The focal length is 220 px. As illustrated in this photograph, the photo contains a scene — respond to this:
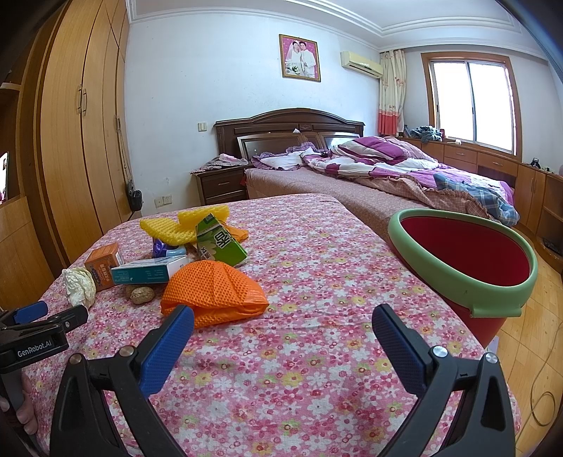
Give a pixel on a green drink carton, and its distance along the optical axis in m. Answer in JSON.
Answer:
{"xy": [220, 243], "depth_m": 0.238}

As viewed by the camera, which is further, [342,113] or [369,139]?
[342,113]

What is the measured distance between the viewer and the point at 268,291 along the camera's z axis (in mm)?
199

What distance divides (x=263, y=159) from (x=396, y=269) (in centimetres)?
196.5

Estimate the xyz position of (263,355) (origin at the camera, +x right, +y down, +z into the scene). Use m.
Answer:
(-0.014, 0.078, 0.137)

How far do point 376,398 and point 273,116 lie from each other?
98.16 inches

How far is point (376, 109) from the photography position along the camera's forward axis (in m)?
2.77

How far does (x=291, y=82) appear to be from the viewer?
2.04m

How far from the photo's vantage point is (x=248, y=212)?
419mm

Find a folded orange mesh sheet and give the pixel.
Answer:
[211, 295]

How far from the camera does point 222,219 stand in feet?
1.00

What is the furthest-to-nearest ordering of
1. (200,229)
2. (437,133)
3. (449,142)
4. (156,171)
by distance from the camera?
1. (437,133)
2. (449,142)
3. (156,171)
4. (200,229)

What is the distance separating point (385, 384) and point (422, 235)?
306 mm

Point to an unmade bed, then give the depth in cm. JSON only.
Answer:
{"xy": [405, 176], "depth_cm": 79.0}

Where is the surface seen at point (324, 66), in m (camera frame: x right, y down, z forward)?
(0.562, -2.360, 2.105)

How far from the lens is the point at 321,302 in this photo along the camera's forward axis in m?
0.18

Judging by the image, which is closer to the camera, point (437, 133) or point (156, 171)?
point (156, 171)

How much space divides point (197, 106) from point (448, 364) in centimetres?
235.3

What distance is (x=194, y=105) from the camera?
1680 millimetres

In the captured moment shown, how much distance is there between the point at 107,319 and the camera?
0.531 feet
